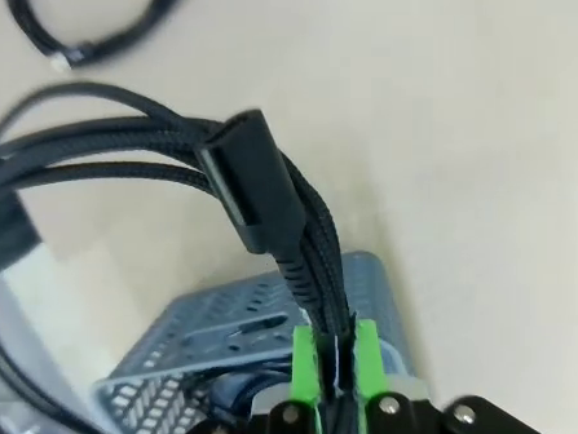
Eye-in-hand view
Q1. what depth is the plug at x=248, y=178 at
Measure in mm. No need to be exact.
A1. Roughly 104mm.

Q2. the depth at point x=407, y=96 (mm)? No need to be exact.
A2. Roughly 314mm.

Q3. What depth does the camera see point x=162, y=93 at (mm)? No need to be exact.
A3. Roughly 338mm.

